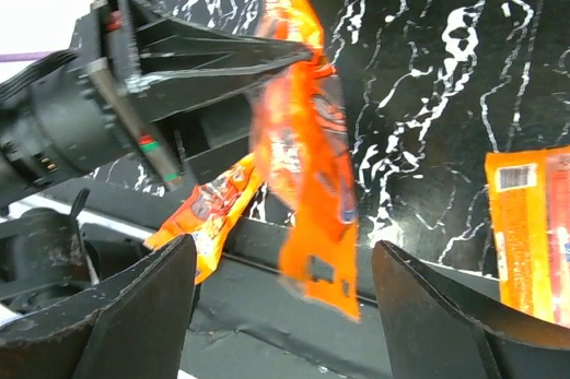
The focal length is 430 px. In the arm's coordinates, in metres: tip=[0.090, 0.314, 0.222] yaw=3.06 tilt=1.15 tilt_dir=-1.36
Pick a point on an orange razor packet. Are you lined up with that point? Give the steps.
Orange razor packet: pixel (546, 192)
Spot straight below the gripper: (313, 255)
Gap right in the picture: about 0.079 m
Gap up in the picture: about 0.044 m
Picture right, in the arm's axes = (cos(yaw), sin(yaw)) = (cos(3.06), sin(3.06)) = (-0.997, 0.082)
Picture up, in the arm's axes = (-sin(yaw), cos(yaw)) = (-0.082, -0.997)
Move = gap right * picture right + gap up * picture up = 0.079 * (-0.997, 0.082) + 0.044 * (-0.082, -0.997) = (-0.082, -0.037) m
Target = tip + move = (0.090, 0.314) + (-0.082, -0.037) = (0.008, 0.277) m
Distance to move = sqrt((-0.082)^2 + (-0.037)^2) = 0.090 m
Lined up (within 0.02 m)? 0.090 >= 0.02, so no
